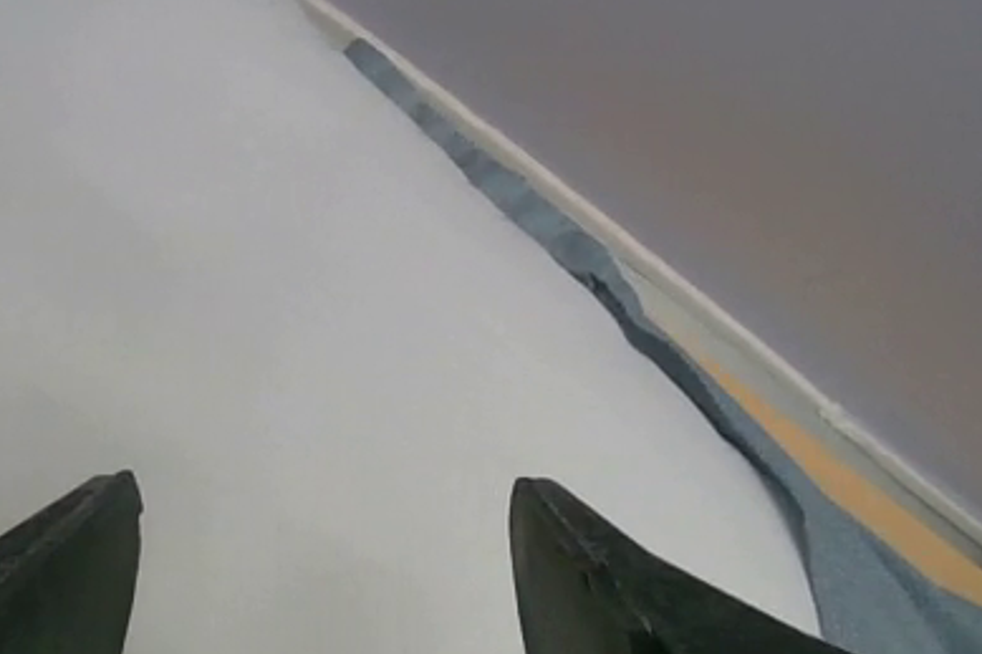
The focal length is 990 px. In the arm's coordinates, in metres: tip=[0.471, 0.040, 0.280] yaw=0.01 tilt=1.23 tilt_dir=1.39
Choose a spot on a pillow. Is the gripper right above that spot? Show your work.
Pillow: at (29, 208)
Where the gripper would land: (169, 556)
Offset right in the picture ≈ -0.036 m
Offset up in the picture ≈ 0.078 m
Picture right, in the arm's axes = (cos(yaw), sin(yaw)) = (cos(0.01), sin(0.01)) = (1.000, 0.010)
Picture up, in the arm's axes = (-sin(yaw), cos(yaw)) = (-0.010, 1.000)
Move = offset right × picture right + offset up × picture up = -0.036 × (1.000, 0.010) + 0.078 × (-0.010, 1.000) = (-0.037, 0.078) m
Target = tip + move = (0.471, 0.040) + (-0.037, 0.078) = (0.434, 0.118) m
Length of the move = √((-0.037)² + 0.078²) = 0.086 m
Lined up (within 0.02 m)? 0.086 ≥ 0.02, so no
